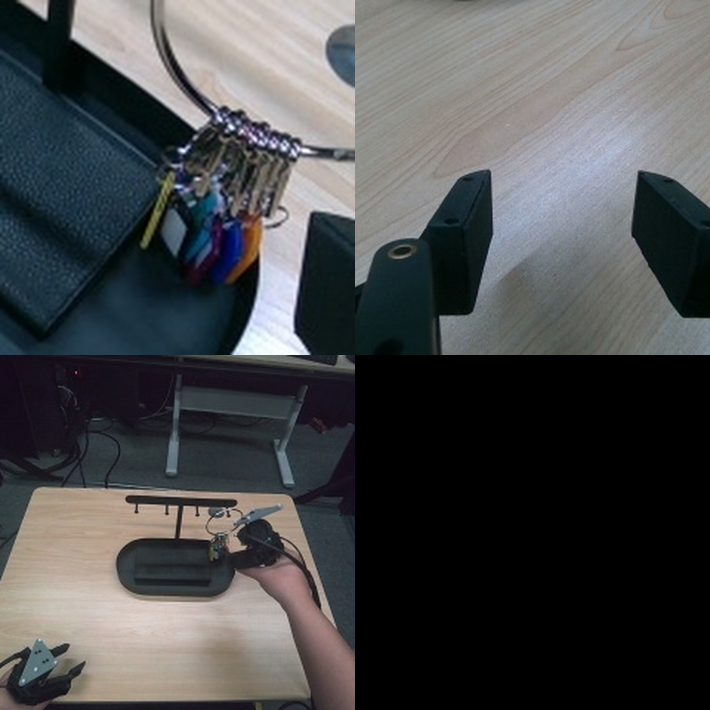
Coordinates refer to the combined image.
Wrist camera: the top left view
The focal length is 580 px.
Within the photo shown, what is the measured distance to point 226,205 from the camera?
235mm

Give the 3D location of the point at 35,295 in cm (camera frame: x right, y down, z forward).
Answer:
(-6.2, 5.2, 24.4)

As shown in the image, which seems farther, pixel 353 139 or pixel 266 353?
pixel 353 139

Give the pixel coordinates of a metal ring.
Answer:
[343,33]

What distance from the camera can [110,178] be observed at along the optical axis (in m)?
0.287

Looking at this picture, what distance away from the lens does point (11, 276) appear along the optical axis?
9.76 inches

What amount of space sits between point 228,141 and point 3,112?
5.07 inches

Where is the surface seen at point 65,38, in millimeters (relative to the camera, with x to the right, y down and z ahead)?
(-53, -65, 273)

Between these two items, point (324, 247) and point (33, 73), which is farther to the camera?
point (33, 73)

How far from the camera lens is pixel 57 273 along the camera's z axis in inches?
10.02

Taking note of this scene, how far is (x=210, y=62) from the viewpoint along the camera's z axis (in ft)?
1.124

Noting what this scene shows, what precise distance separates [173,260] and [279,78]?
139mm

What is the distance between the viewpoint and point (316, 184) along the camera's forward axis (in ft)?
1.044

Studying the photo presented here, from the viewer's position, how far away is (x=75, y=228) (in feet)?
0.886

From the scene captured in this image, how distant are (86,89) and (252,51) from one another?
107 millimetres

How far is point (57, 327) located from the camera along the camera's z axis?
0.798 feet

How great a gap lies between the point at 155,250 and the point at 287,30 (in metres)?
0.169

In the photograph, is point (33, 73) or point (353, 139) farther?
point (353, 139)
